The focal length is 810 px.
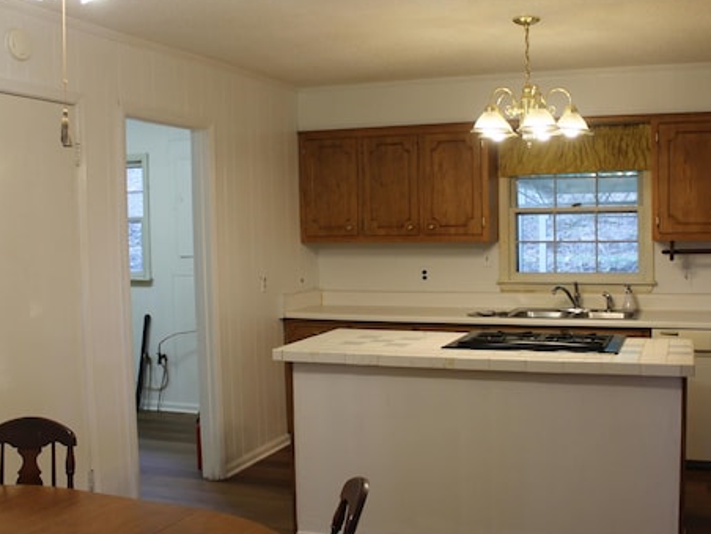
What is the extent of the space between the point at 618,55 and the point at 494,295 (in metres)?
1.79

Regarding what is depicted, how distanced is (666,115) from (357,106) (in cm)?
208

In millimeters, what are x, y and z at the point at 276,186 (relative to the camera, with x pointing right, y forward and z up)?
(-532, 5483, 539)

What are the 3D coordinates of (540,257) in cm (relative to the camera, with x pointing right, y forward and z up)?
(128, 555, 7)

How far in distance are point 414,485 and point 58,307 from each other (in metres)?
1.78

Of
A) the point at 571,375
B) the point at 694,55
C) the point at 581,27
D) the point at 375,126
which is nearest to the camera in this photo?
the point at 571,375

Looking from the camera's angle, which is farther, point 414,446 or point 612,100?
point 612,100

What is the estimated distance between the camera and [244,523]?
82.6 inches

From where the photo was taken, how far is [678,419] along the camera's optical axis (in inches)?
126

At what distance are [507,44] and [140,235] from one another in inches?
135

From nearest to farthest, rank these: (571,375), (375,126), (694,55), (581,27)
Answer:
(571,375) → (581,27) → (694,55) → (375,126)

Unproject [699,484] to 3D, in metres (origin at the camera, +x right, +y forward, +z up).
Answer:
(1.90, 4.40, -1.20)

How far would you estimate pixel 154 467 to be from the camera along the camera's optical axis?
16.7 ft

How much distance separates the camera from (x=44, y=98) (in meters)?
3.63

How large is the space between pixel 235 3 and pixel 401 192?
2246 millimetres

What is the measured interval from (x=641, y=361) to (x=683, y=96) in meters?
2.50

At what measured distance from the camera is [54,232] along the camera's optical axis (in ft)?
12.1

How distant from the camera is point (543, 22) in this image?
3.91m

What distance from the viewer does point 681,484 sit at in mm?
3208

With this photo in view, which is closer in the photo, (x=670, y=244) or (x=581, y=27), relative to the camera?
(x=581, y=27)

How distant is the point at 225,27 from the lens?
3955mm

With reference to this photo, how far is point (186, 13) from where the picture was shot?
145 inches
